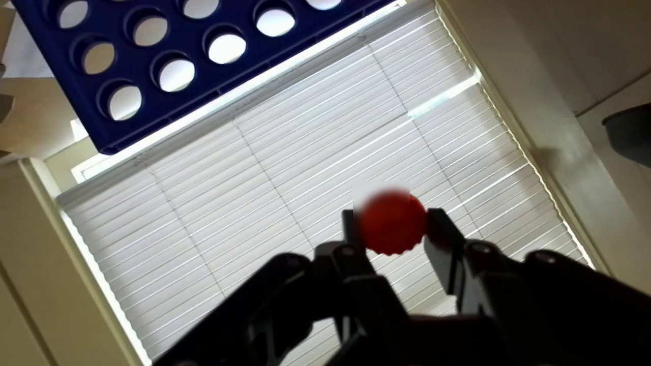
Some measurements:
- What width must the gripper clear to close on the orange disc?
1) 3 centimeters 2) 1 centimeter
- 1) 3 centimeters
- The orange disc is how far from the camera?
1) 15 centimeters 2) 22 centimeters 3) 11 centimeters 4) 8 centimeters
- 1) 15 centimeters
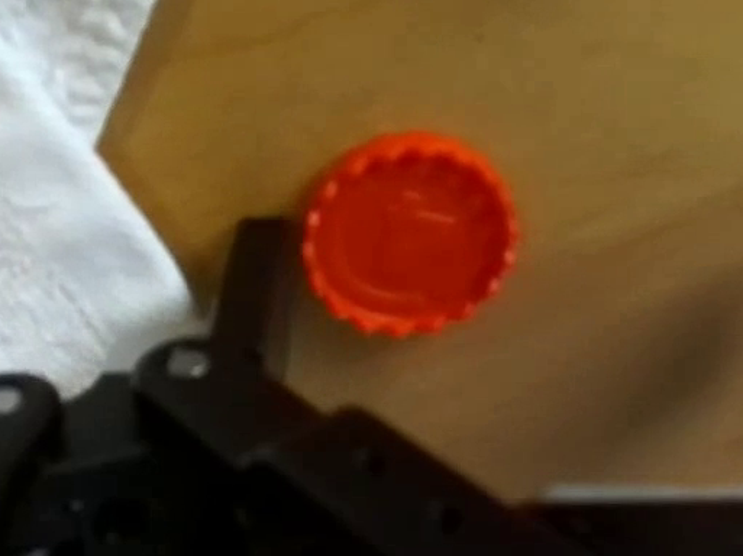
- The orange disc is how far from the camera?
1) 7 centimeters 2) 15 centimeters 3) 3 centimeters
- 2) 15 centimeters
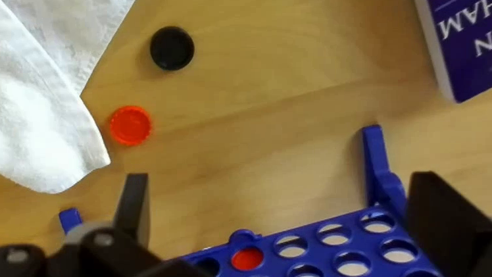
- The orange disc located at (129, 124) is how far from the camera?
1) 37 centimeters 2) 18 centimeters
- 1) 37 centimeters
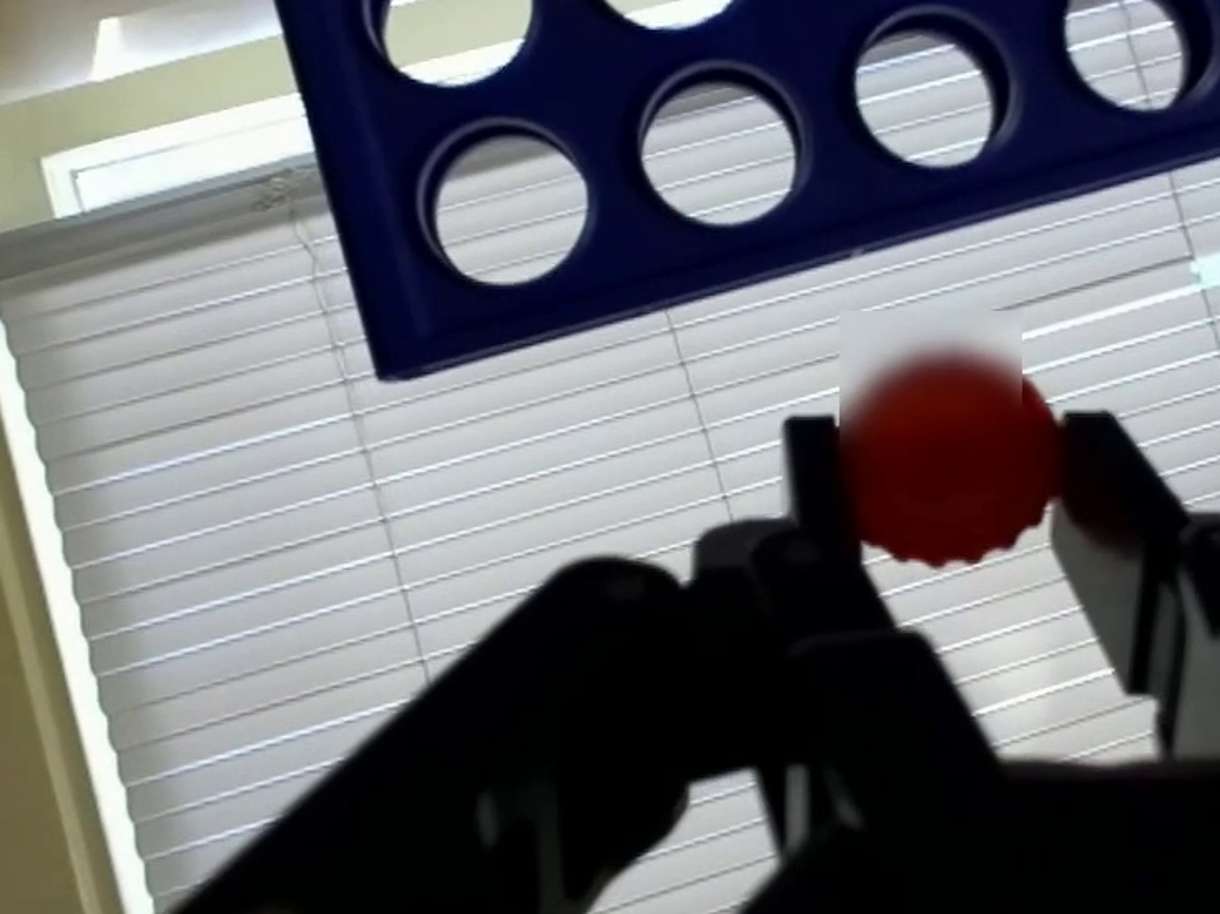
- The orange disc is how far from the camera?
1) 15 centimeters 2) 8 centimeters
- 1) 15 centimeters
